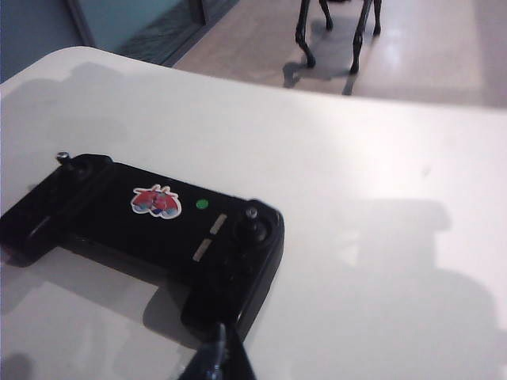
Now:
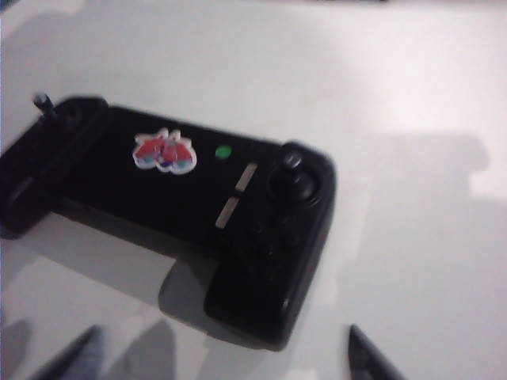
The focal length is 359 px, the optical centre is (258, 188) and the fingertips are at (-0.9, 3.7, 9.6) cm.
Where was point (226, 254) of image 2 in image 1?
[200, 279]
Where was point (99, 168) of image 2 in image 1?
[103, 211]
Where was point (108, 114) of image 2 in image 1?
[113, 170]
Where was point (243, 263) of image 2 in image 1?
[212, 286]
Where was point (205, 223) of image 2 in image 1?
[184, 257]
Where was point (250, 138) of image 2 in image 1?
[223, 195]
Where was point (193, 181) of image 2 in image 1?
[177, 225]
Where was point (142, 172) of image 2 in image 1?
[137, 215]
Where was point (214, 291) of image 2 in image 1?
[188, 308]
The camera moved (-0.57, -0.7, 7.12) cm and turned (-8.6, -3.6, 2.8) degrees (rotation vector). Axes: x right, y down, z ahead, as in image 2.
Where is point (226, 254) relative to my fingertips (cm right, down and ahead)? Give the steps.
In image 1: (200, 279)
Lens distortion: small
Without the rotation = (200, 279) rotated by (8.6, 3.6, -2.8) degrees = (227, 225)
Shift in y = 225 - 254 = -29 px
Pixels from centre = 225 - 188 = 37 px
Depth = (focal length * move down - pixels from centre * move ahead) / shift = (359 * (-0.7) - 37 * 7.12) / (-29) = (-251.3 - 263.44) / (-29) = -514.74 / (-29) = 17.7 cm
Right of the camera = (x - centre x) * depth / focal length = (226 - 258) * 17.7 / 359 = -1.6 cm
Down from the camera = (y - centre y) * depth / focal length = (254 - 188) * 17.7 / 359 = 3.3 cm
From the fingertips = (right, down, depth) - fingertips = (-1.6, 3.3, 17.7) - (-0.9, 3.7, 9.6) = (-0.7, -0.4, 8.1) cm
Would closing now pinch that exact spot? no
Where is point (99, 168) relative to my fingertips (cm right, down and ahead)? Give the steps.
In image 1: (103, 211)
Lens distortion: small
Without the rotation = (103, 211) rotated by (8.6, 3.6, -2.8) degrees = (129, 164)
Shift in x = 129 - 99 = 30 px
Pixels from centre = 129 - 258 = -129 px
Depth = (focal length * move right - pixels from centre * move ahead) / shift = (359 * (-0.57) - (-129) * 7.12) / 30 = (-204.63 - (-918.48)) / 30 = 713.85 / 30 = 23.8 cm
Right of the camera ~ -10.4 cm
Down from the camera ~ -1.4 cm
From the fingertips = (right, down, depth) - fingertips = (-10.4, -1.4, 23.8) - (-0.9, 3.7, 9.6) = (-9.5, -5.1, 14.2) cm
Would closing now pinch that exact spot? no
